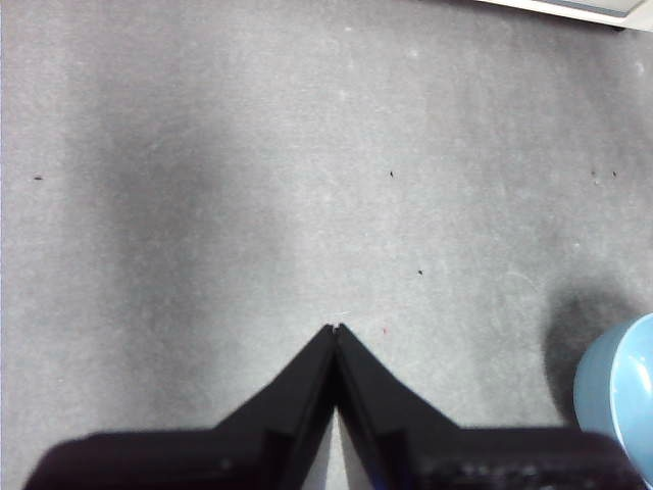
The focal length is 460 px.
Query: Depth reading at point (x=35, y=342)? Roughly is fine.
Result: 24 cm
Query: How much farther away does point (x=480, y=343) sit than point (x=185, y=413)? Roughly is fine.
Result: 7 cm
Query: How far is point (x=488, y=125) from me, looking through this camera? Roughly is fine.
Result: 37 cm
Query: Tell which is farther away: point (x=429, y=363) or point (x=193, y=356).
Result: point (x=429, y=363)
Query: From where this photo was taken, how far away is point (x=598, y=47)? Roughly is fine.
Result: 44 cm
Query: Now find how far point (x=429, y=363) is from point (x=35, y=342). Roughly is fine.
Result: 23 cm
